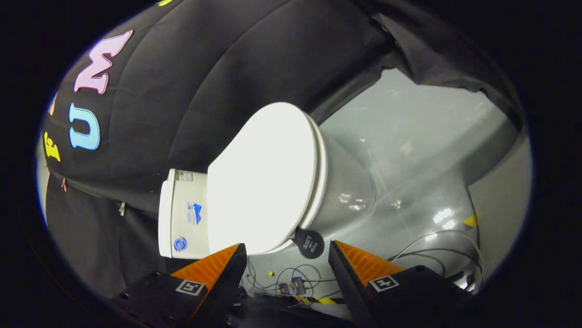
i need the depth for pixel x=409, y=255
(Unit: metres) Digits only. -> 0.309
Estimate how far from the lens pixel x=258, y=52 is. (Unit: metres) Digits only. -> 0.446
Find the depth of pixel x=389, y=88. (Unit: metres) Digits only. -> 0.494
